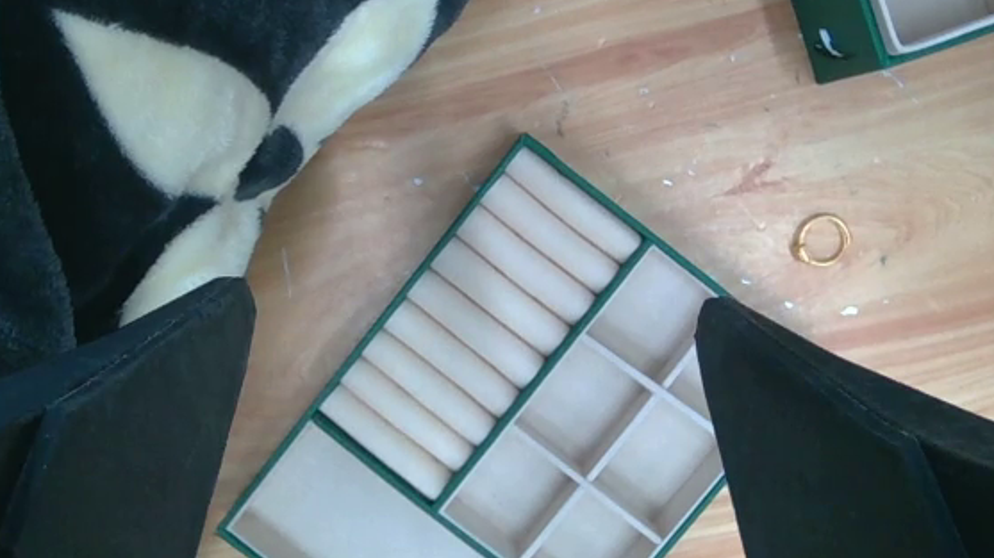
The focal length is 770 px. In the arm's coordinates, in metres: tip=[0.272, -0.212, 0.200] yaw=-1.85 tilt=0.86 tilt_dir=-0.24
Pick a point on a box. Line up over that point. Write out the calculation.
Box: at (491, 476)
Where the gripper would land: (494, 252)
Offset right in the image: about 0.000 m
Offset up in the image: about -0.098 m
Image right, in the arm's axes = (cos(yaw), sin(yaw)) = (cos(-1.85), sin(-1.85)) = (-0.276, -0.961)
Image up, in the arm's axes = (-sin(yaw), cos(yaw)) = (0.961, -0.276)
Move = offset right * image right + offset up * image up = 0.000 * (-0.276, -0.961) + (-0.098) * (0.961, -0.276) = (-0.094, 0.027) m
New position = tip + move = (0.272, -0.212) + (-0.094, 0.027) = (0.178, -0.185) m
Distance to move = sqrt((-0.094)^2 + 0.027^2) = 0.098 m
Lined up already (within 0.02 m)? 0.098 >= 0.02, so no
